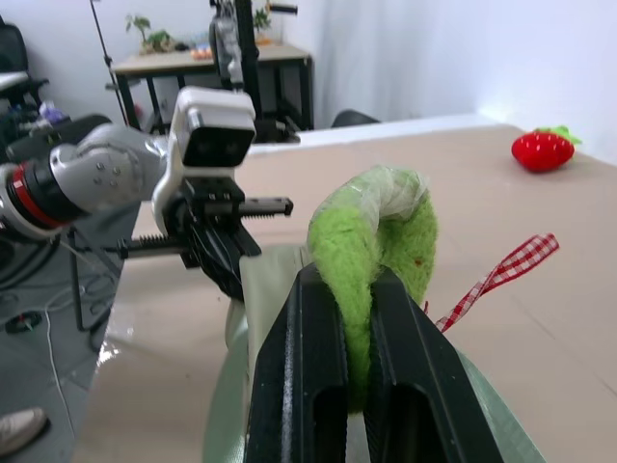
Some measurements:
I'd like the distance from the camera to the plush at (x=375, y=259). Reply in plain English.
I'd estimate 3 in.
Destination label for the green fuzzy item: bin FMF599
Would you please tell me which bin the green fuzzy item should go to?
Bin FMF599
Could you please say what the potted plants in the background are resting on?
The plants are on the table at the back of the room.
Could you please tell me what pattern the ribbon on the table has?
Red and white checks
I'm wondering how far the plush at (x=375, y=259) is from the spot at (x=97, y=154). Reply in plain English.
Just about 11 in.
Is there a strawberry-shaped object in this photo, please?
Yes, there is a red strawberry-shaped object on the table.
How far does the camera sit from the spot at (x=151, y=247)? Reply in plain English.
10 in, roughly.
